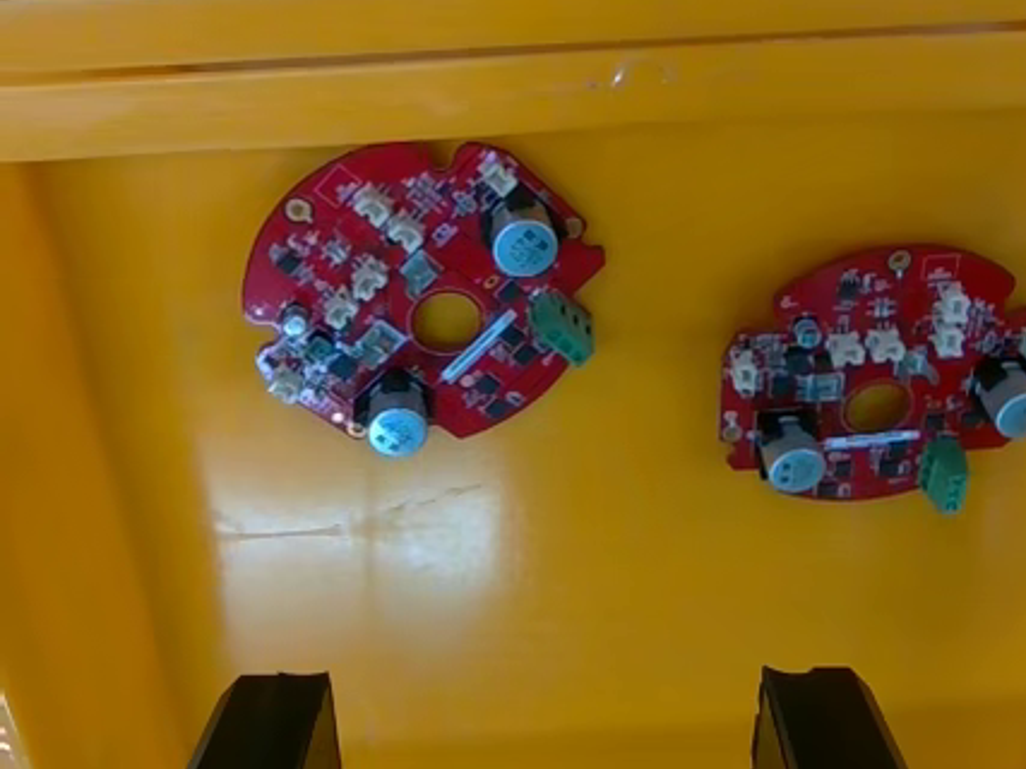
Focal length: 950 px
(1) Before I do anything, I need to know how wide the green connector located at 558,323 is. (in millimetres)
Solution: ~19 millimetres
